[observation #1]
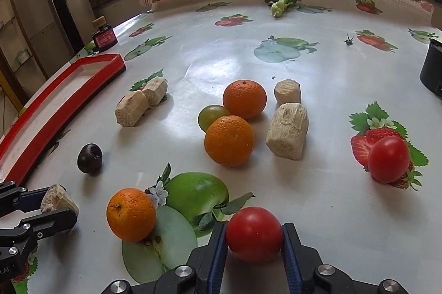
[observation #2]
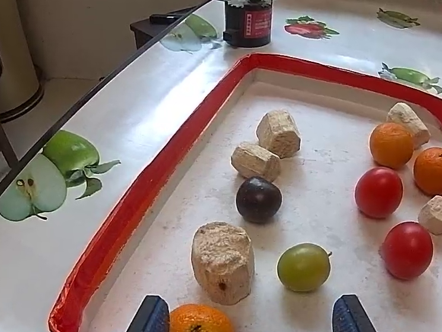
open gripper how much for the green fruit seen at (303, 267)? 28mm.
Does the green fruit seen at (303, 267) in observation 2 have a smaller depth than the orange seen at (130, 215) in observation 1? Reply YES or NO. NO.
